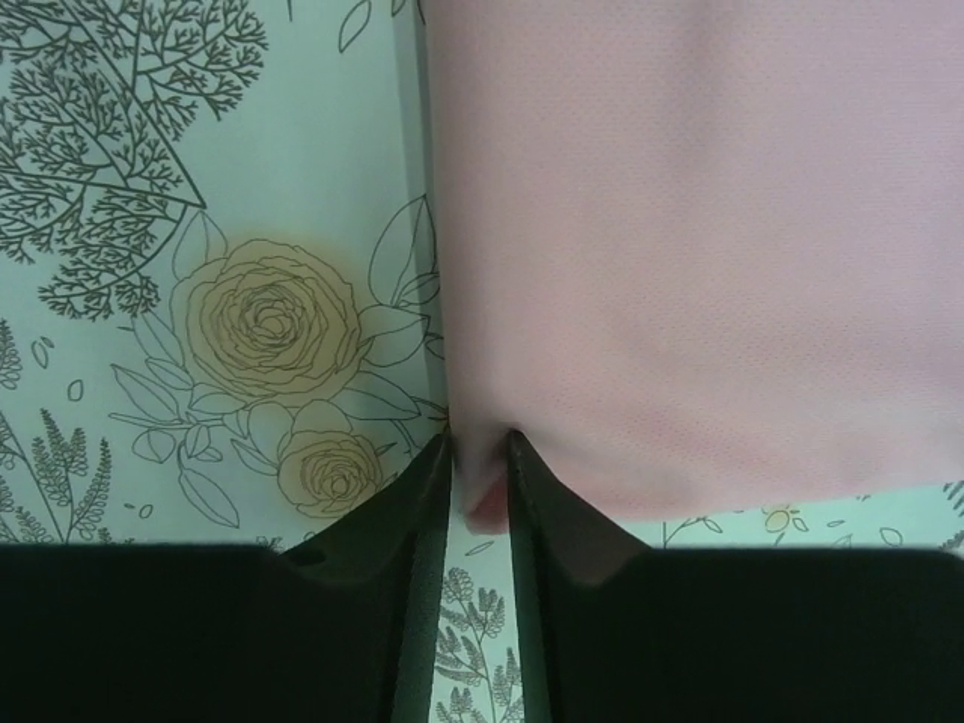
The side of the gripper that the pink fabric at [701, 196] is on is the right.
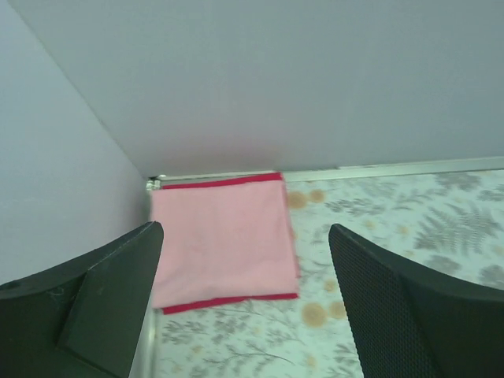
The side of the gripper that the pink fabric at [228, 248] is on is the left.
